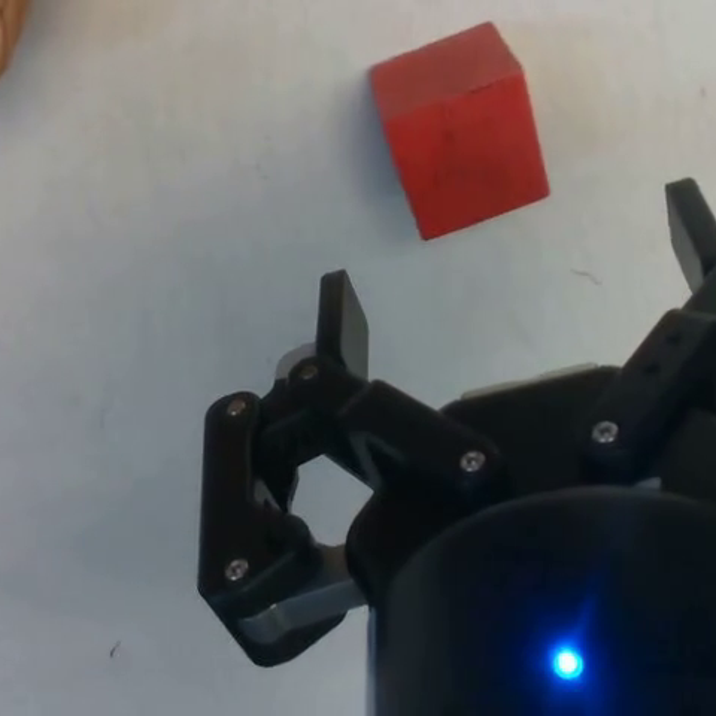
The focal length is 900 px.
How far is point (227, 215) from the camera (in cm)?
36.4
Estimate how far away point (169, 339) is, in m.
0.397
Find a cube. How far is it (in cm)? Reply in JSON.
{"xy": [452, 103], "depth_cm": 29.5}
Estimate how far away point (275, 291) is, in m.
0.388
